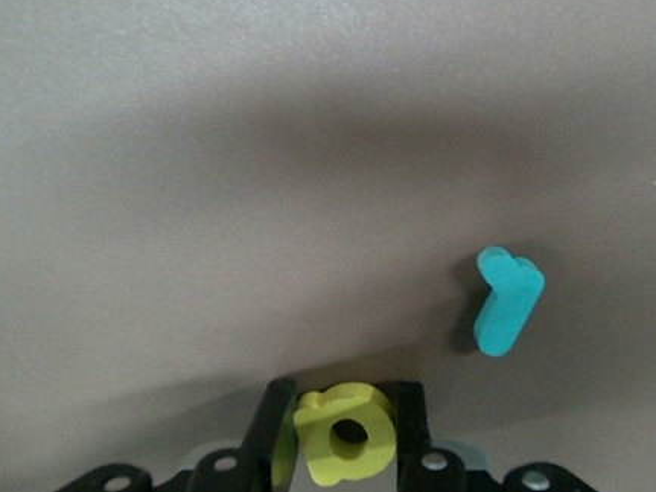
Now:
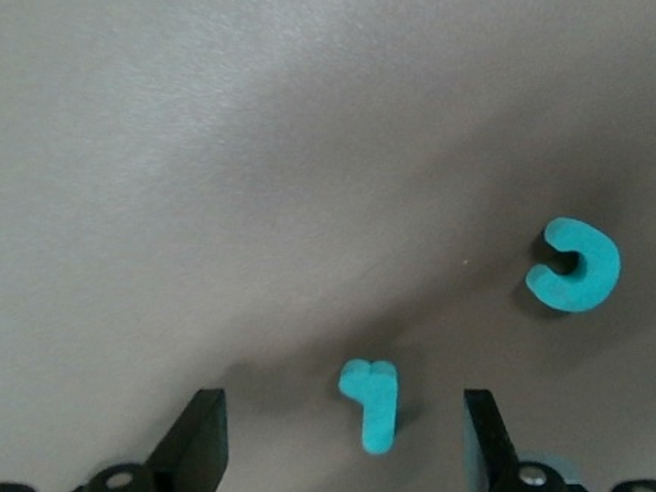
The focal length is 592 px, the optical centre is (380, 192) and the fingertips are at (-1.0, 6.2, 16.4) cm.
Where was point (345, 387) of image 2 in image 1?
[485, 266]
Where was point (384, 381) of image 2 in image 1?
[529, 276]
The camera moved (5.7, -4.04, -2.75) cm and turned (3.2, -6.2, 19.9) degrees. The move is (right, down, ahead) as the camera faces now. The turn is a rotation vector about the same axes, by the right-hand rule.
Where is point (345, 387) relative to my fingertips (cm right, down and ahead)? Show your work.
In image 1: (485, 266)
Lens distortion: small
Without the rotation = (485, 266) rotated by (-3.2, 6.2, -19.9) degrees = (578, 249)
Parallax in x = 578 - 345 = 233 px
Pixels from centre = 578 - 380 = 198 px
Depth = (focal length * move right - pixels from centre * move ahead) / parallax = (592 * 5.7 - 198 * (-2.75)) / 233 = (3374.4 - (-544.5)) / 233 = 3918.9 / 233 = 16.8 cm
Right of the camera = (x - centre x) * depth / focal length = (345 - 380) * 16.8 / 592 = -1.0 cm
Down from the camera = (y - centre y) * depth / focal length = (387 - 192) * 16.8 / 592 = 5.5 cm
Offset = (right, down, depth) - fingertips = (-1.0, 5.5, 16.8) - (-1.0, 6.2, 16.4) = (0.0, -0.7, 0.4) cm
Would closing now pinch that exact spot? yes
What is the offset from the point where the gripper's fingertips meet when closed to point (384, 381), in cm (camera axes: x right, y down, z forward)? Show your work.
In image 1: (529, 276)
Lens distortion: small
Without the rotation = (529, 276) rotated by (-3.2, 6.2, -19.9) degrees = (626, 243)
Parallax in x = 626 - 384 = 242 px
Pixels from centre = 626 - 380 = 246 px
Depth = (focal length * move right - pixels from centre * move ahead) / parallax = (592 * 5.7 - 246 * (-2.75)) / 242 = (3374.4 - (-676.5)) / 242 = 4050.9 / 242 = 16.7 cm
Right of the camera = (x - centre x) * depth / focal length = (384 - 380) * 16.7 / 592 = 0.1 cm
Down from the camera = (y - centre y) * depth / focal length = (381 - 192) * 16.7 / 592 = 5.3 cm
Offset = (right, down, depth) - fingertips = (0.1, 5.3, 16.7) - (-1.0, 6.2, 16.4) = (1.1, -0.9, 0.3) cm
Would closing now pinch that exact spot? yes
